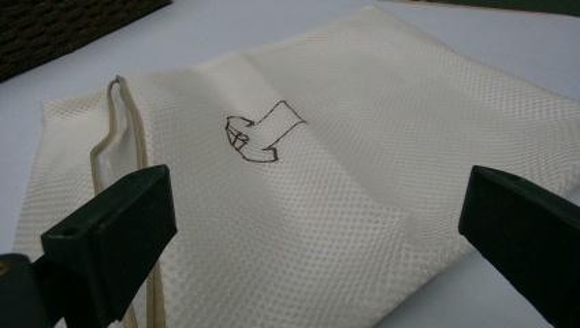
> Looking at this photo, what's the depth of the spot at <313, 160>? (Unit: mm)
194 mm.
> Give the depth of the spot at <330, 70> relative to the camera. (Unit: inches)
11.0 in.
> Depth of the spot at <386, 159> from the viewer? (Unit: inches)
7.9 in.
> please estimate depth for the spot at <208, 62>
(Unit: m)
0.307 m.
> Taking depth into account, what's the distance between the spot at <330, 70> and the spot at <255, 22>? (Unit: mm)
169 mm.
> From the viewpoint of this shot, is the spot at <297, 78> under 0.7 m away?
Yes.
